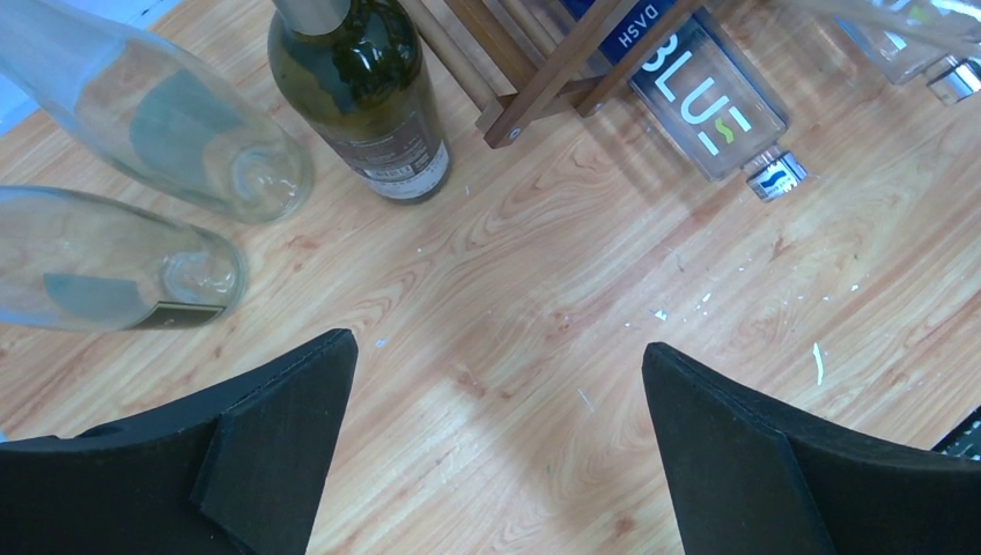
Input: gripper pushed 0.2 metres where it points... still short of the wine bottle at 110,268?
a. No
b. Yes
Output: a.
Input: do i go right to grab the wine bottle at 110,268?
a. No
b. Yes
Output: a.
